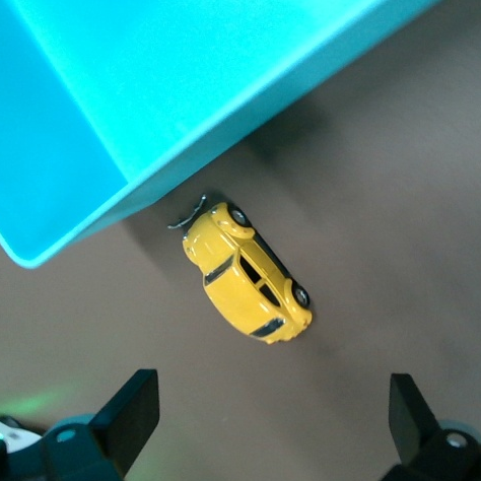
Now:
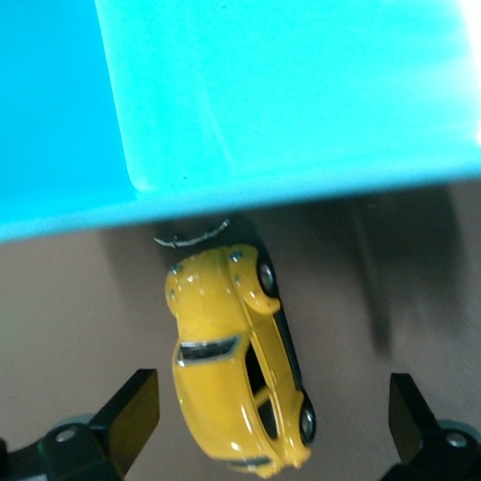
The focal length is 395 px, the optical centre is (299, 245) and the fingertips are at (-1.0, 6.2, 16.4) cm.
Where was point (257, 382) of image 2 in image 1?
[254, 276]
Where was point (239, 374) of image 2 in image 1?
[240, 274]
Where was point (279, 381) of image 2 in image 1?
[269, 273]
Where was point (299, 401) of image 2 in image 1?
[290, 284]
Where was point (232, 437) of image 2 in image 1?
[251, 312]
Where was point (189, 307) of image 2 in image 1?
[201, 253]
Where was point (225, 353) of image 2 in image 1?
[229, 266]
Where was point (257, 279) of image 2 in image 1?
[231, 219]
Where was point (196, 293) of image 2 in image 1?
[202, 244]
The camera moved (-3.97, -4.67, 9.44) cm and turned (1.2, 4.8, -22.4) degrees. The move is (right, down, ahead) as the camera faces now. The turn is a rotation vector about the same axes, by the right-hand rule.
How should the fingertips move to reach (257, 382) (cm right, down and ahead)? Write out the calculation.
Match in image 1: (254, 276)
Lens distortion: small
With the camera's turn undone = (254, 276) rotated by (-1.2, -4.8, 22.4) degrees = (211, 258)
Parallax in y = 258 - 382 = -124 px
Pixels from centre = 258 - 245 = 13 px
Depth = (focal length · move down - pixels from centre · move ahead) / parallax = (395 · (-4.67) - 13 · 9.44) / (-124) = (-1844.65 - 122.72) / (-124) = -1967.37 / (-124) = 15.9 cm
Right of the camera = (x - centre x) · depth / focal length = (257 - 299) · 15.9 / 395 = -1.7 cm
Down from the camera = (y - centre y) · depth / focal length = (382 - 245) · 15.9 / 395 = 5.5 cm
Offset = (right, down, depth) - fingertips = (-1.7, 5.5, 15.9) - (-1.0, 6.2, 16.4) = (-0.7, -0.7, -0.5) cm
Would closing now pinch that exact spot? yes
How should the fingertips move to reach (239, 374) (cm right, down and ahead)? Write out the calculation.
Match in image 1: (240, 274)
Lens distortion: small
With the camera's turn undone = (240, 274) rotated by (-1.2, -4.8, 22.4) degrees = (198, 251)
Parallax in y = 251 - 374 = -123 px
Pixels from centre = 251 - 245 = 6 px
Depth = (focal length · move down - pixels from centre · move ahead) / parallax = (395 · (-4.67) - 6 · 9.44) / (-123) = (-1844.65 - 56.64) / (-123) = -1901.29 / (-123) = 15.5 cm
Right of the camera = (x - centre x) · depth / focal length = (239 - 299) · 15.5 / 395 = -2.4 cm
Down from the camera = (y - centre y) · depth / focal length = (374 - 245) · 15.5 / 395 = 5.1 cm
Offset = (right, down, depth) - fingertips = (-2.4, 5.1, 15.5) - (-1.0, 6.2, 16.4) = (-1.4, -1.1, -0.9) cm
Would closing now pinch that exact spot? maybe
